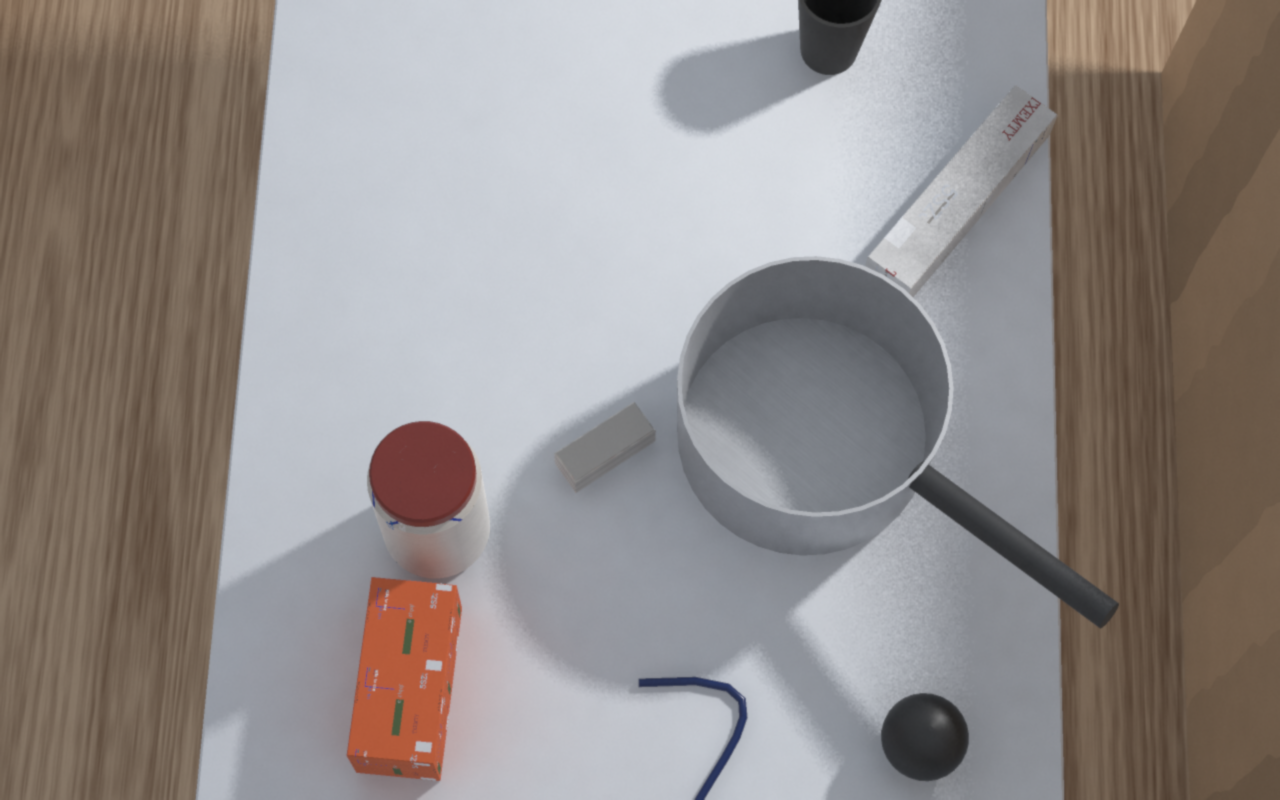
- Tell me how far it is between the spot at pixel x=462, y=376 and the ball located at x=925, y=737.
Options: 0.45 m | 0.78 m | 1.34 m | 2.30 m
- 0.45 m
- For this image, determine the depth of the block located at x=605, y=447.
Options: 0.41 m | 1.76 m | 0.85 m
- 1.76 m
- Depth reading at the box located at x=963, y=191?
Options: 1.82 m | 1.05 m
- 1.82 m
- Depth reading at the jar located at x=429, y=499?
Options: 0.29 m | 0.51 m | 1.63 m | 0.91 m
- 1.63 m
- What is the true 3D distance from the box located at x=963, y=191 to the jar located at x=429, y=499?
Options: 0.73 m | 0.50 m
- 0.50 m
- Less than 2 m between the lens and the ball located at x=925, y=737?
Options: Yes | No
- Yes
